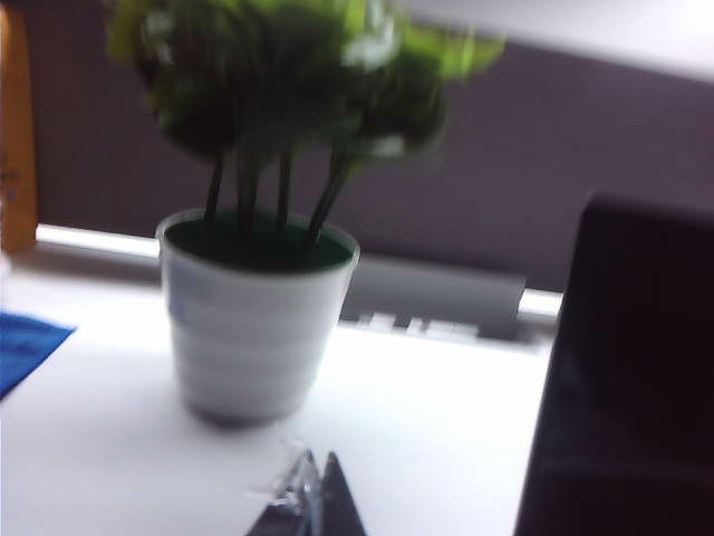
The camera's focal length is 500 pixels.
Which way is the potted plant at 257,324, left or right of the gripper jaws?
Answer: left
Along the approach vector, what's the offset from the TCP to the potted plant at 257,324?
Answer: 9.3 inches
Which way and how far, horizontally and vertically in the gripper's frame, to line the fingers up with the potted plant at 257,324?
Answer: left: 2.8 inches and down: 5.2 inches
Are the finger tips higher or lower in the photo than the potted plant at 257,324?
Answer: lower
